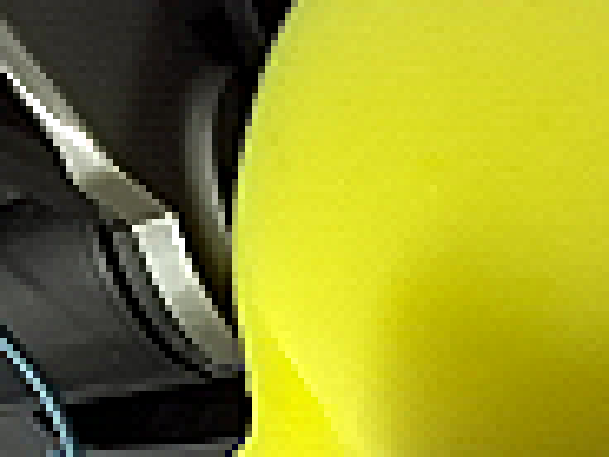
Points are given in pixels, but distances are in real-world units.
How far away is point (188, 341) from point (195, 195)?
4.9 centimetres

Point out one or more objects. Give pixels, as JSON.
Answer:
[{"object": "thin blue cable", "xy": [3, 341]}, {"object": "sponge", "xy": [572, 215]}]

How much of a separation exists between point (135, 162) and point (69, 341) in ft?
0.246

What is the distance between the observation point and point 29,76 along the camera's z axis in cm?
15.1

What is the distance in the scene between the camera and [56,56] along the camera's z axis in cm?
15.5

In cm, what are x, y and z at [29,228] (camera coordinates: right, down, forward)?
(-9.2, 0.0, 19.8)

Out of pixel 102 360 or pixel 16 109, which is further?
pixel 102 360

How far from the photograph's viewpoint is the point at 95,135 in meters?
0.156

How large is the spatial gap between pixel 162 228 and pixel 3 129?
4.8cm

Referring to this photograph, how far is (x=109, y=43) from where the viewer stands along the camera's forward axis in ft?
0.556

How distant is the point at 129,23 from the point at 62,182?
0.177ft

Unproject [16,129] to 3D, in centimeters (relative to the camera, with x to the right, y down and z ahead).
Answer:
(-7.4, -2.6, 15.2)

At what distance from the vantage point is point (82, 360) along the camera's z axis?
0.670 ft

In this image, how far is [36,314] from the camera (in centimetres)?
20.0

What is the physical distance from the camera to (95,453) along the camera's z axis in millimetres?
310

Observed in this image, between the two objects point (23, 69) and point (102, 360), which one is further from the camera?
point (102, 360)

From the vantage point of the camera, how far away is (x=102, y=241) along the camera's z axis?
185 mm
